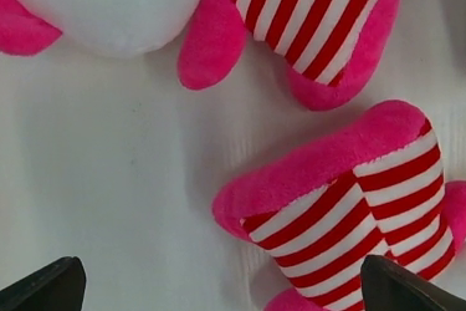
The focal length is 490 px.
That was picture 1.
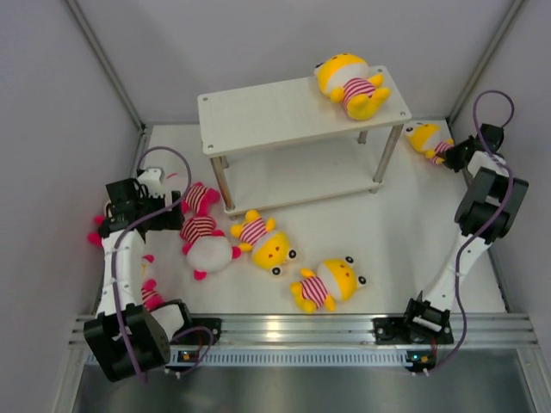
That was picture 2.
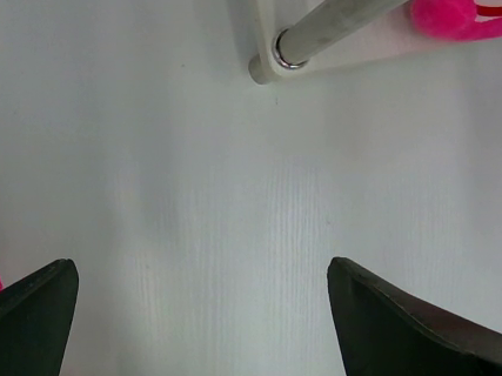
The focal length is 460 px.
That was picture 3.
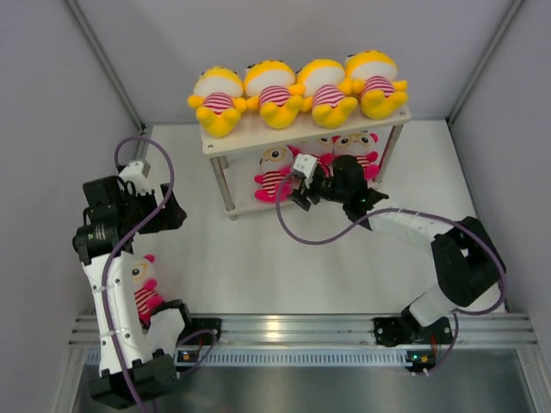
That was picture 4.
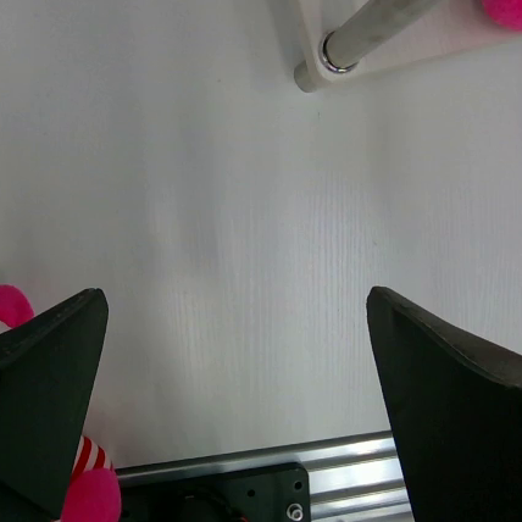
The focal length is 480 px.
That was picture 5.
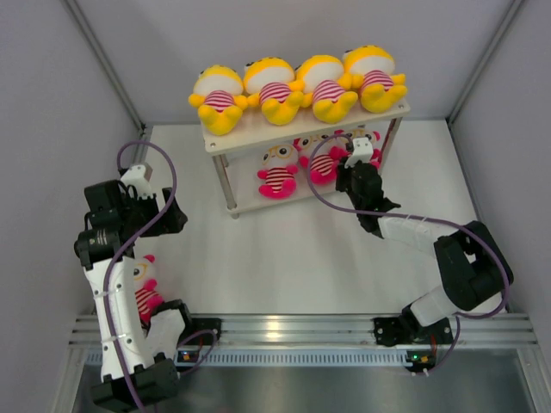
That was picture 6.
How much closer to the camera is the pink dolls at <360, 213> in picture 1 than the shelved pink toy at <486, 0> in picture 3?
11.1cm
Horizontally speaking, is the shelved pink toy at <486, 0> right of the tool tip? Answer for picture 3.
Yes
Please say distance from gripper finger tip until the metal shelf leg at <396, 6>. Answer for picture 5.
Roughly 17.8cm
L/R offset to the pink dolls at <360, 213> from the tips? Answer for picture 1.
Right 5.6cm
